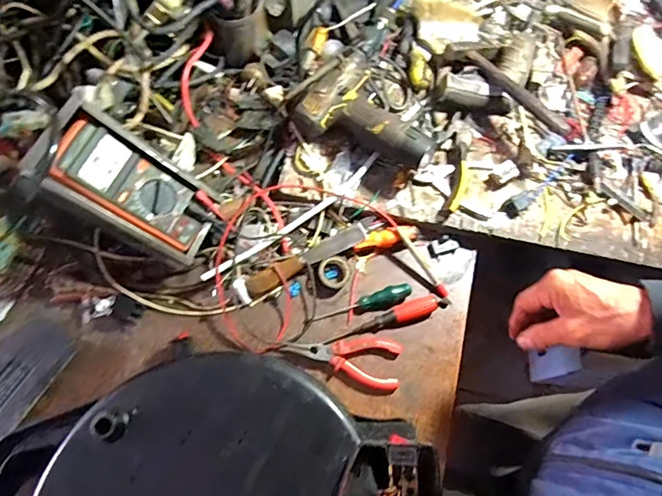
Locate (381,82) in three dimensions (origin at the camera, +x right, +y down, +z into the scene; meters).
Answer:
(0.072, -0.240, 0.662)

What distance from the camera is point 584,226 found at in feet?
1.987

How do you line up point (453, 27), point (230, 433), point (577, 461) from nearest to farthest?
point (577, 461)
point (230, 433)
point (453, 27)

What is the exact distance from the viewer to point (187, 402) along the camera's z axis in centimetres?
45.9

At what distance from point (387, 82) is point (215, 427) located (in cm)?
51.7

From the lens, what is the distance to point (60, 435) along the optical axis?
482mm

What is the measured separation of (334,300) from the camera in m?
0.595

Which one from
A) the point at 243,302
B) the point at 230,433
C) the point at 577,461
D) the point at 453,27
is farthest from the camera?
the point at 453,27

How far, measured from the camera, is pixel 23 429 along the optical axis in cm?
48.3

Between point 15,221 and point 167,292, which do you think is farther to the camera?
point 167,292

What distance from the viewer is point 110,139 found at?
0.514 m

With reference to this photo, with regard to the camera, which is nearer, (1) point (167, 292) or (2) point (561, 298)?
(2) point (561, 298)

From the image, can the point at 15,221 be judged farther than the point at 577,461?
Yes

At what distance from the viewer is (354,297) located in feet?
1.958

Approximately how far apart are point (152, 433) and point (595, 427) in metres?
0.416

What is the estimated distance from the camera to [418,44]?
66.7 centimetres

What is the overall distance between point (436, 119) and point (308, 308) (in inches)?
12.48

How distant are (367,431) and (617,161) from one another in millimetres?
499

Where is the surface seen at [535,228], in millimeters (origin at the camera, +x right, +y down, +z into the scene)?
(269, -25, 602)

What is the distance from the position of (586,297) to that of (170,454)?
418mm

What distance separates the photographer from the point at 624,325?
39.2 centimetres

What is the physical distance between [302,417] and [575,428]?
258mm

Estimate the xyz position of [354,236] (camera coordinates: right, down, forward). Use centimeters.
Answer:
(3.0, -1.5, 59.4)
